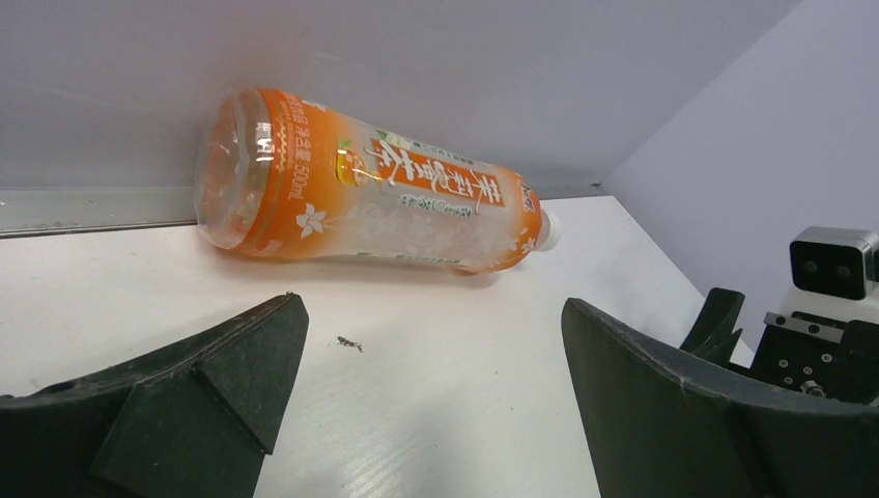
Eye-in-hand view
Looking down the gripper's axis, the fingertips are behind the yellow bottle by 0.04 m.
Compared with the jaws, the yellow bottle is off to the left.
